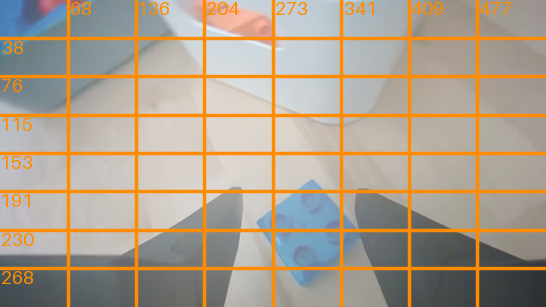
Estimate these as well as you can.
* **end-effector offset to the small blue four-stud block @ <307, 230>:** right by 4 mm, down by 15 mm and forward by 4 mm
